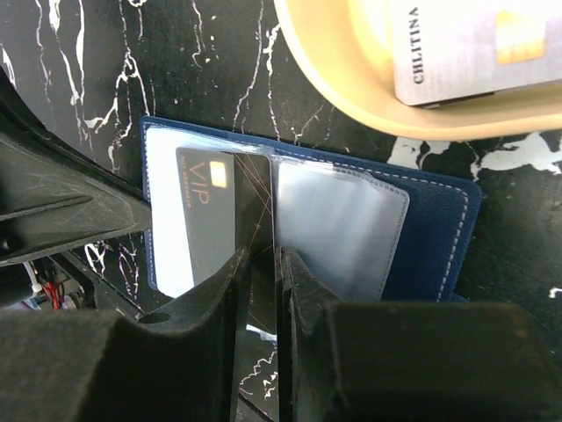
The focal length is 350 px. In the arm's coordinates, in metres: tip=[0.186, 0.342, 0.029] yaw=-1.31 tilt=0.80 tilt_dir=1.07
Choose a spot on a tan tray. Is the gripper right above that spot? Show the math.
Tan tray: at (352, 87)
Where the gripper would land: (268, 250)
Error right in the image ≈ 0.046 m
Error up in the image ≈ 0.068 m
Image right, in the arm's axes = (cos(yaw), sin(yaw)) = (cos(-1.31), sin(-1.31)) = (0.258, -0.966)
Image up, in the arm's axes = (-sin(yaw), cos(yaw)) = (0.966, 0.258)
Move = error right · image right + error up · image up = 0.046 · (0.258, -0.966) + 0.068 · (0.966, 0.258) = (0.078, -0.027) m
New position = tip + move = (0.186, 0.342) + (0.078, -0.027) = (0.264, 0.315) m
Length of the move = √(0.078² + (-0.027)²) = 0.083 m
Lined up (within 0.02 m)? 0.083 ≥ 0.02, so no
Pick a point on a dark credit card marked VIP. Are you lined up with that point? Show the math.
Dark credit card marked VIP: at (215, 206)
Where the gripper would land: (268, 250)
Error right in the image ≈ -0.029 m
Error up in the image ≈ 0.015 m
Image right, in the arm's axes = (cos(yaw), sin(yaw)) = (cos(-1.31), sin(-1.31)) = (0.258, -0.966)
Image up, in the arm's axes = (-sin(yaw), cos(yaw)) = (0.966, 0.258)
Move = error right · image right + error up · image up = -0.029 · (0.258, -0.966) + 0.015 · (0.966, 0.258) = (0.007, 0.032) m
New position = tip + move = (0.186, 0.342) + (0.007, 0.032) = (0.193, 0.374) m
Length of the move = √(0.007² + 0.032²) = 0.033 m
Lined up (within 0.02 m)? 0.033 ≥ 0.02, so no
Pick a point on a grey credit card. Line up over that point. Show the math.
Grey credit card: at (474, 54)
Where the gripper would land: (268, 250)
Error right in the image ≈ 0.069 m
Error up in the image ≈ 0.076 m
Image right, in the arm's axes = (cos(yaw), sin(yaw)) = (cos(-1.31), sin(-1.31)) = (0.258, -0.966)
Image up, in the arm's axes = (-sin(yaw), cos(yaw)) = (0.966, 0.258)
Move = error right · image right + error up · image up = 0.069 · (0.258, -0.966) + 0.076 · (0.966, 0.258) = (0.091, -0.047) m
New position = tip + move = (0.186, 0.342) + (0.091, -0.047) = (0.277, 0.295) m
Length of the move = √(0.091² + (-0.047)²) = 0.102 m
Lined up already (within 0.02 m)? 0.102 ≥ 0.02, so no
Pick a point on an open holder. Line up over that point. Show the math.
Open holder: at (438, 229)
Where the gripper would land: (268, 250)
Error right in the image ≈ 0.064 m
Error up in the image ≈ 0.024 m
Image right, in the arm's axes = (cos(yaw), sin(yaw)) = (cos(-1.31), sin(-1.31)) = (0.258, -0.966)
Image up, in the arm's axes = (-sin(yaw), cos(yaw)) = (0.966, 0.258)
Move = error right · image right + error up · image up = 0.064 · (0.258, -0.966) + 0.024 · (0.966, 0.258) = (0.040, -0.056) m
New position = tip + move = (0.186, 0.342) + (0.040, -0.056) = (0.226, 0.286) m
Length of the move = √(0.040² + (-0.056)²) = 0.069 m
Lined up already (within 0.02 m)? 0.069 ≥ 0.02, so no
